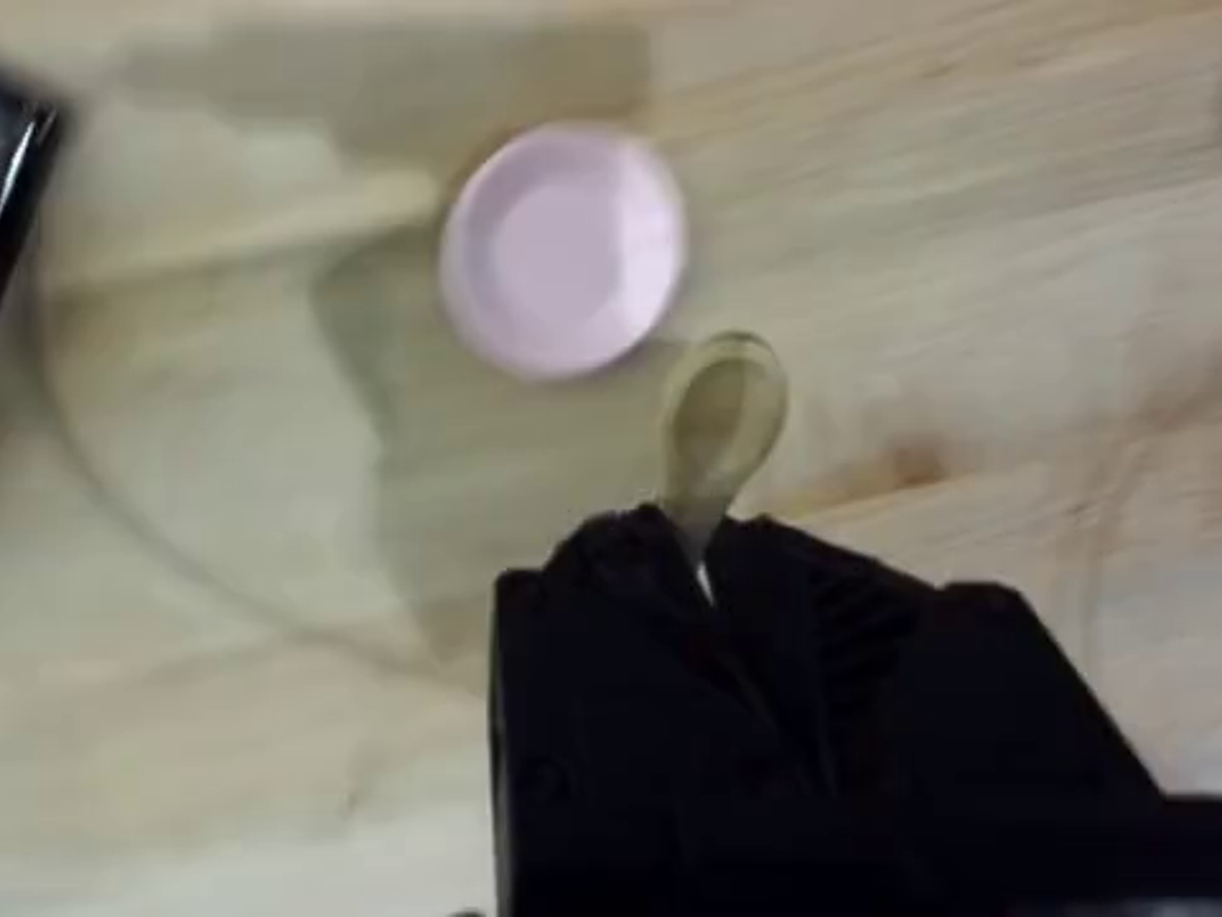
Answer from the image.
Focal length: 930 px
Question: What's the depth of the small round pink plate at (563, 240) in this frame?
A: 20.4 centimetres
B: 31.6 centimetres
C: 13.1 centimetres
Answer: B

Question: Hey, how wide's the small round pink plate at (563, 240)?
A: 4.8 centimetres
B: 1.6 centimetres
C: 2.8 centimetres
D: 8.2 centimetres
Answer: D

